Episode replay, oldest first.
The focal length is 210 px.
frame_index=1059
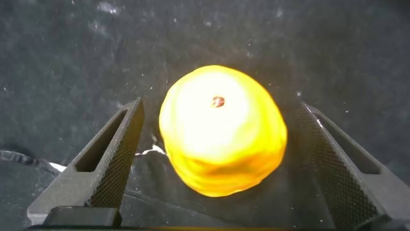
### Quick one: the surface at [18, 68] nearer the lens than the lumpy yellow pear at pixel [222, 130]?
Nope.

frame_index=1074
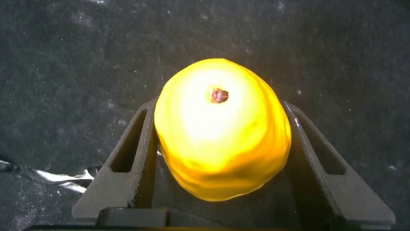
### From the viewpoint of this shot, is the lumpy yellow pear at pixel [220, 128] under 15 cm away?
Yep.

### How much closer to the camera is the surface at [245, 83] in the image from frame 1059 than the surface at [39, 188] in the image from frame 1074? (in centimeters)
5.1

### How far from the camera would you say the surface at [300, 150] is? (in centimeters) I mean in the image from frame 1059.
15.0

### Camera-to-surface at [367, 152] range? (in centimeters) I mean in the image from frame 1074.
14.4

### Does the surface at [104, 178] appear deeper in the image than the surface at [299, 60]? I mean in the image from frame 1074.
Nope.

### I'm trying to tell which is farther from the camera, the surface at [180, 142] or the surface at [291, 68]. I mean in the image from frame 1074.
surface at [291, 68]

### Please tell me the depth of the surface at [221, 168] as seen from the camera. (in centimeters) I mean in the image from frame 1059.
8.0

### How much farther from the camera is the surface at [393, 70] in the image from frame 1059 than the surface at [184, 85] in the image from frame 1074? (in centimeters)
7.2

